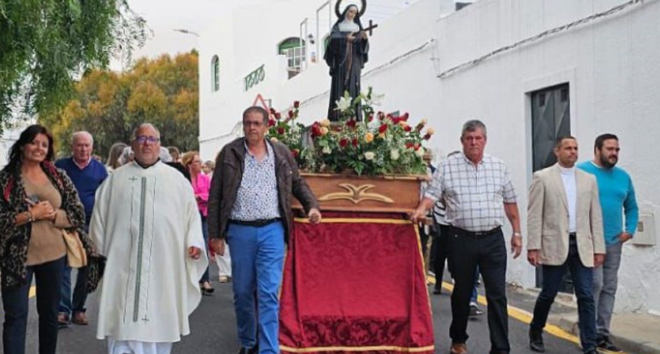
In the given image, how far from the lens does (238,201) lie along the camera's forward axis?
6362mm

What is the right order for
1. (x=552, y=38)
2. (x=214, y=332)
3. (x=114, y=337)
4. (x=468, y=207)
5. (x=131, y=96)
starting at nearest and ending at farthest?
(x=114, y=337) < (x=468, y=207) < (x=214, y=332) < (x=552, y=38) < (x=131, y=96)

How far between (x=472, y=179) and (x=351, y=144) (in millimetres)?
991

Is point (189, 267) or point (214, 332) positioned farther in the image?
point (214, 332)

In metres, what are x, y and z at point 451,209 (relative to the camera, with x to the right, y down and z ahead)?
(0.94, 0.26, 6.71)

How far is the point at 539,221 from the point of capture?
7047 mm

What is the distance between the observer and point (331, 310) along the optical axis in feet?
21.9

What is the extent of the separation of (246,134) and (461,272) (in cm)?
196

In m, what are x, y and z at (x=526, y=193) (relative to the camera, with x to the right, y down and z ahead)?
(2.55, 0.21, 11.16)

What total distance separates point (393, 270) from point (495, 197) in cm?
98

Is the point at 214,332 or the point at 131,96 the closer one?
the point at 214,332

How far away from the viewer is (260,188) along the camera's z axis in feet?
21.0

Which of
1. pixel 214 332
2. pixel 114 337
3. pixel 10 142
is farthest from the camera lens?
pixel 10 142

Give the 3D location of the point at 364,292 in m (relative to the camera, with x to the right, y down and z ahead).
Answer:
(0.27, 0.91, 6.76)

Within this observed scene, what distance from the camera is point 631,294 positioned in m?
9.09

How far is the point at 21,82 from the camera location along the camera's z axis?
22.1 ft

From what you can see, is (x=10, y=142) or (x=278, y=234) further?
(x=10, y=142)

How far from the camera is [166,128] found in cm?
4239

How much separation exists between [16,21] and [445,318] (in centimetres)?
502

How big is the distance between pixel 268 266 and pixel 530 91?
19.4 feet

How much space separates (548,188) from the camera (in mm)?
7067

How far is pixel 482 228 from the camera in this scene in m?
6.56

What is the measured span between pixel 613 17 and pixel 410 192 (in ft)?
13.0
